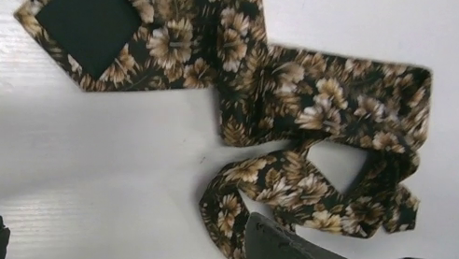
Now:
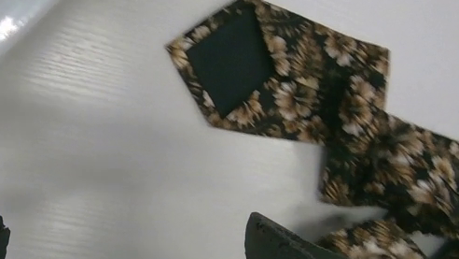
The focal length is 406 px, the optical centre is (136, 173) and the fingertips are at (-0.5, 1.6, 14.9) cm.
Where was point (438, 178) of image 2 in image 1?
[325, 101]
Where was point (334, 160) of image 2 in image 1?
[224, 101]
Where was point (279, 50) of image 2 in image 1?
out of view
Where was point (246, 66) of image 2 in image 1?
[108, 20]
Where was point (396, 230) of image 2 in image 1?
[307, 165]
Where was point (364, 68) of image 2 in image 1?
out of view
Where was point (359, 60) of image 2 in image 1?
out of view
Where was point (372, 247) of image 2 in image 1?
[281, 186]
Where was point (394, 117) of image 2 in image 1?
[274, 45]
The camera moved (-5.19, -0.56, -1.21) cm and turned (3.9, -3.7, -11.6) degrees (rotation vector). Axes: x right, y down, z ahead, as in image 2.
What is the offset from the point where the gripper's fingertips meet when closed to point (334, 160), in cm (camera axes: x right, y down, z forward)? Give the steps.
Same point in image 1: (224, 101)
Lens distortion: small
Without the rotation = (224, 101) rotated by (-3.9, 3.7, 11.6) degrees = (261, 150)
Disparity in x = 261 - 334 = -73 px
Pixels from centre = 261 - 136 = 125 px
Depth = (focal length × move right - pixels from centre × move ahead) / disparity = (406 × (-5.19) - 125 × (-1.21)) / (-73) = (-2107.14 - (-151.25)) / (-73) = -1955.89 / (-73) = 26.8 cm
Right of the camera = (x - centre x) × depth / focal length = (334 - 136) × 26.8 / 406 = 13.1 cm
Down from the camera = (y - centre y) × depth / focal length = (160 - 173) × 26.8 / 406 = -0.9 cm
Offset = (right, down, depth) - fingertips = (13.1, -0.9, 26.8) - (-0.5, 1.6, 14.9) = (13.6, -2.5, 11.9) cm
Between the fingers? no
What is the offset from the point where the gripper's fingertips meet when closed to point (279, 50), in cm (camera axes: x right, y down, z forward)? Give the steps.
Same point in image 1: out of view, so can't triangulate
Depth ≈ 24.5 cm
Right of the camera = (x - centre x) × depth / focal length = (279 - 136) × 24.5 / 406 = 8.6 cm
Down from the camera = (y - centre y) × depth / focal length = (50 - 173) × 24.5 / 406 = -7.4 cm
Offset = (right, down, depth) - fingertips = (8.6, -7.4, 24.5) - (-0.5, 1.6, 14.9) = (9.1, -9.0, 9.6) cm
Between the fingers? no
